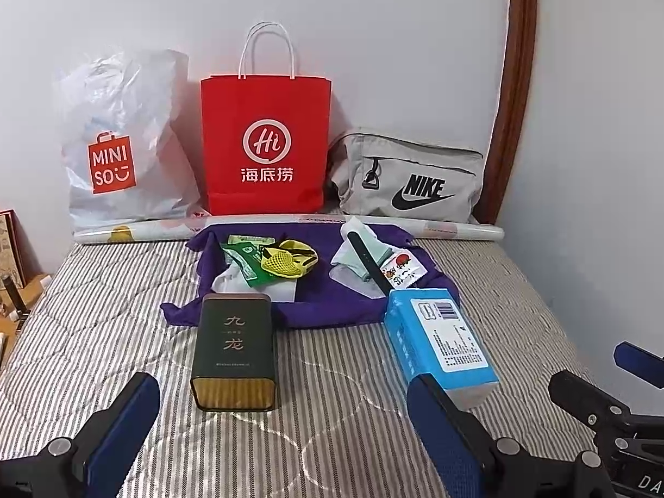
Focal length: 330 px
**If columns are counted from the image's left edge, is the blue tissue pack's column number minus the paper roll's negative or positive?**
positive

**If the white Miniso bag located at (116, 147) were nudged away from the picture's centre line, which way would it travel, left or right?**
left

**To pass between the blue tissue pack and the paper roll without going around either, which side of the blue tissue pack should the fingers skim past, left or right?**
left

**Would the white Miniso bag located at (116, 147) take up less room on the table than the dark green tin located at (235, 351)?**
no

